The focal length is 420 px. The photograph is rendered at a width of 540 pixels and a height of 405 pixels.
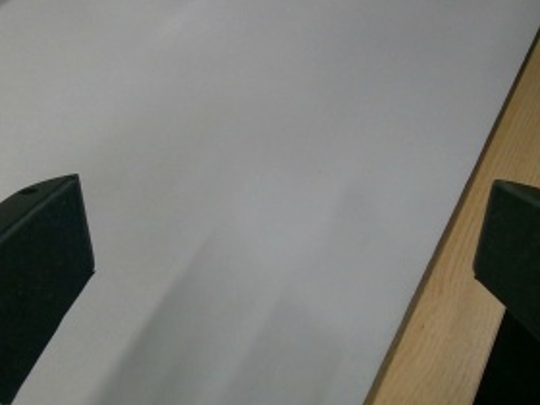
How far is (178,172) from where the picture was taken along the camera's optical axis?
0.516 feet

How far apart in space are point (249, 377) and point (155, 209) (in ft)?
0.215

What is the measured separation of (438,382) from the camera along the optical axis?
0.142 m

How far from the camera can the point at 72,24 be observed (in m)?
0.194

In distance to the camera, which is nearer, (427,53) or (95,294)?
(95,294)

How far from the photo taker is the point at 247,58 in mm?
191

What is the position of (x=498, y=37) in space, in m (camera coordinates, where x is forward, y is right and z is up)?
(0.210, 0.112, 0.081)

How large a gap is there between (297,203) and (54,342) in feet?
0.300

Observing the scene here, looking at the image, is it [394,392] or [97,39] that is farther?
[97,39]

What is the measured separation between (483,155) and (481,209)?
29 mm

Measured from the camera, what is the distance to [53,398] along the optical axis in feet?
0.380

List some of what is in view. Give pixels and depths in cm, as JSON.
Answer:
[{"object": "mat", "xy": [232, 166], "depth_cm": 16.0}]

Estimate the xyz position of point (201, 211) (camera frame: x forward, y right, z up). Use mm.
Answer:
(150, -25, -3)

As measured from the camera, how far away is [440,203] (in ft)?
0.520

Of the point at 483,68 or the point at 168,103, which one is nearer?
the point at 168,103

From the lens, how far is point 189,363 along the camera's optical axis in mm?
124

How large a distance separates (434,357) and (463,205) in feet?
0.216

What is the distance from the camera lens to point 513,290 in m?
0.085
